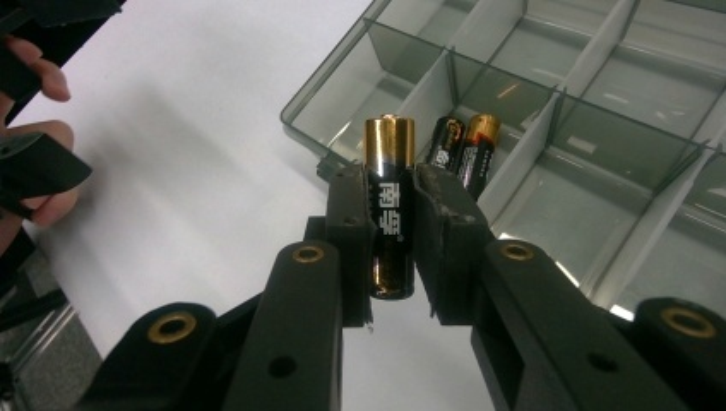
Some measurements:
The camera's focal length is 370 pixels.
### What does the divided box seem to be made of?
Clear plastic

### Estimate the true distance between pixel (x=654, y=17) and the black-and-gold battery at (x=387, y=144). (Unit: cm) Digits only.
16.8

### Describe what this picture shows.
A black gripper holds a black-and-gold battery above a white surface, beside a clear divided box with two more batteries in it.

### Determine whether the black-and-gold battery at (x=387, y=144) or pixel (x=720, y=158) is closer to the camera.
black-and-gold battery at (x=387, y=144)

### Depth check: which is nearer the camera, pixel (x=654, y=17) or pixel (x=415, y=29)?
pixel (x=654, y=17)

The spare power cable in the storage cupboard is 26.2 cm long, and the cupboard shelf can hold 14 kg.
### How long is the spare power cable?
The spare power cable is 26.2 cm long.

